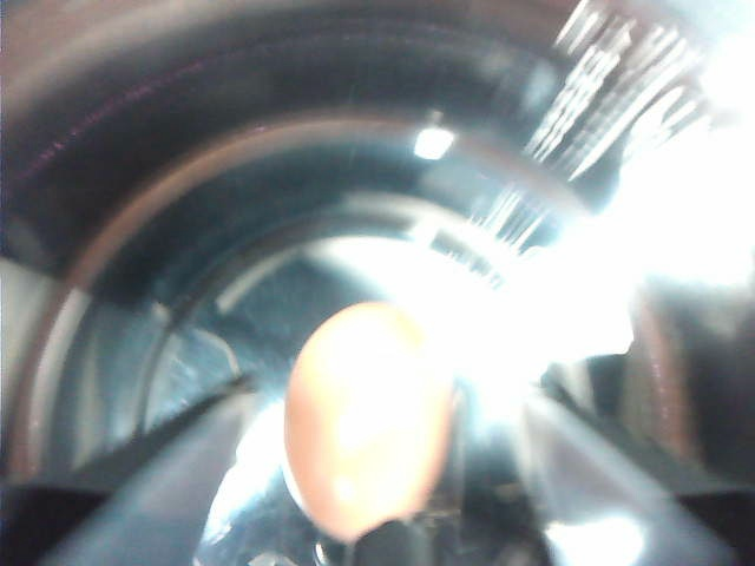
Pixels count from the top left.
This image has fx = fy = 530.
How far back from the lens is the egg near <368, 430>? Report lengths in cm. Tell me briefly. About 15.1 centimeters.
Which way, and how far, should the hand shift sideways to be centered on the egg near <368, 430>? Report lengths in cm. Tell me briefly. Around 0.5 centimeters to the left.
Please report the up or down distance, in the wrist camera image, between the gripper's pointing line and the egg near <368, 430>. Report lengths in cm. Tell me briefly. Estimate: 2.2 centimeters down.
